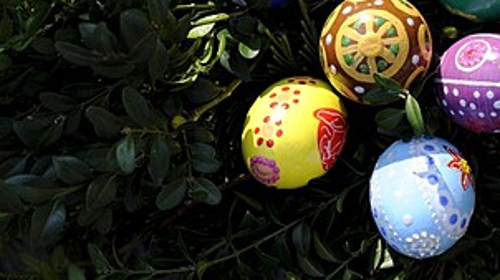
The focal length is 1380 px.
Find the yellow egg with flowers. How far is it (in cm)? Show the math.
Position in the image: (293, 133)
Opposite edges: (259, 181), (326, 83)
Span in pixels = √((326 − 259)² + (181 − 83)²) = 119 px
Physical span ≈ 5.0 cm
Depth = focal length × physical span / span in pixels = 1380 × 5.0 / 119 = 58.0 cm
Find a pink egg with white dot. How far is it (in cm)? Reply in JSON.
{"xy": [494, 83], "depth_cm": 56.5}
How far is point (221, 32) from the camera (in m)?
0.583
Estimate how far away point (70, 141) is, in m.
0.570
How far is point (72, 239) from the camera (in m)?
0.602
